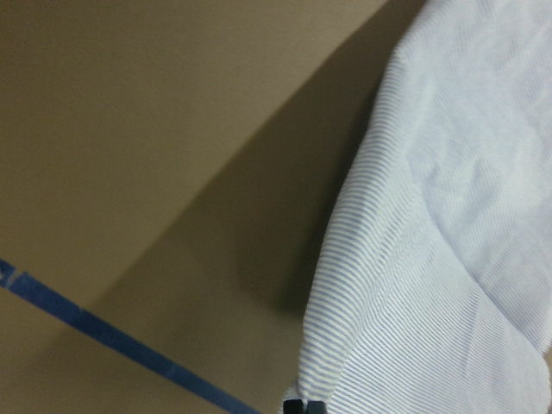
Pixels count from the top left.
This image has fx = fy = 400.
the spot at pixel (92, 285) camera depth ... 18.6 centimetres
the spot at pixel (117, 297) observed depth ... 19.3 centimetres
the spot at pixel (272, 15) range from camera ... 19.3 centimetres
